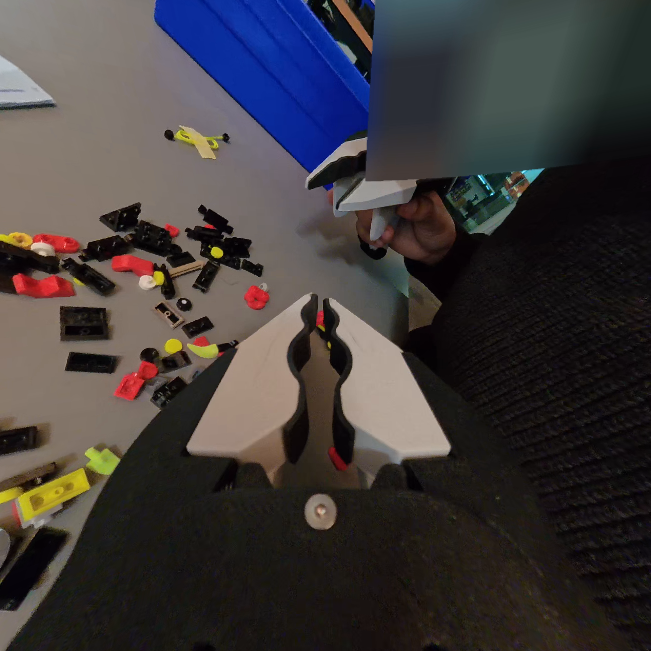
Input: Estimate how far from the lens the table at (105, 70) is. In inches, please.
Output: Around 8.4 inches
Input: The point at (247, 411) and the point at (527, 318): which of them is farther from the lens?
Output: The point at (527, 318)
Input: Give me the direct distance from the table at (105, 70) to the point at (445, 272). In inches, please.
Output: Around 14.5 inches
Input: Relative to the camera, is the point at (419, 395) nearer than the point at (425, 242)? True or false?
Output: True
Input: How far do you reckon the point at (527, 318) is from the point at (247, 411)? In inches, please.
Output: Around 7.4 inches
